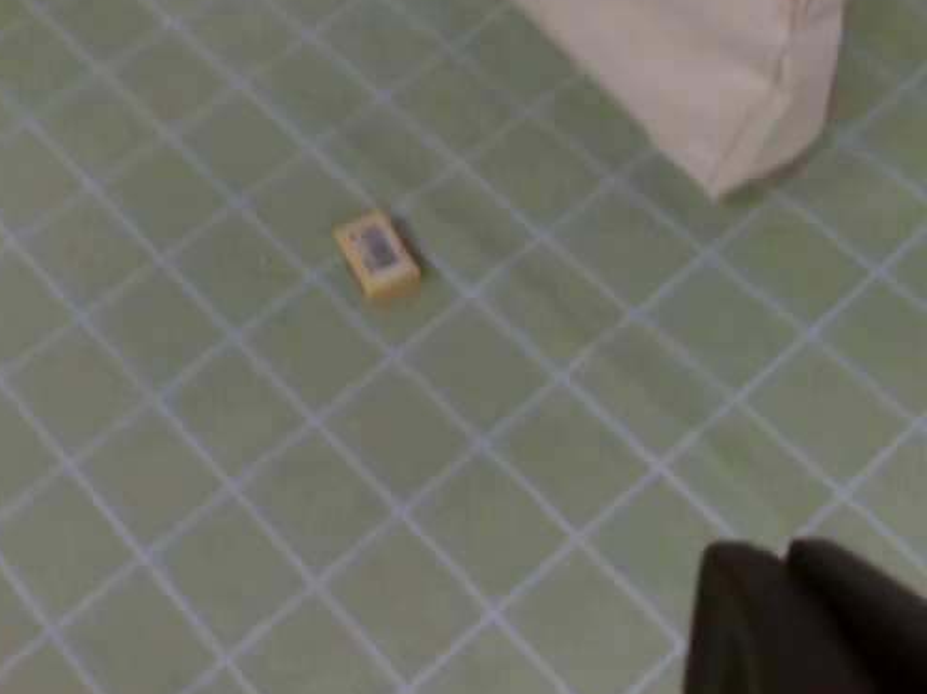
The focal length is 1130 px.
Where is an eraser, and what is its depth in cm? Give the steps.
Location: (382, 265)
Edges: (358, 219), (400, 296)
Apparent size = √((400 − 358)² + (296 − 219)²) = 88 px
True size ≈ 3.6 cm
Depth = focal length × true size / apparent size = 1130 × 3.6 / 88 = 46.2 cm
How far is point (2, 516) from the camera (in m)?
0.419
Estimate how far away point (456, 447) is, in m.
0.419
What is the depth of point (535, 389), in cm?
42.7
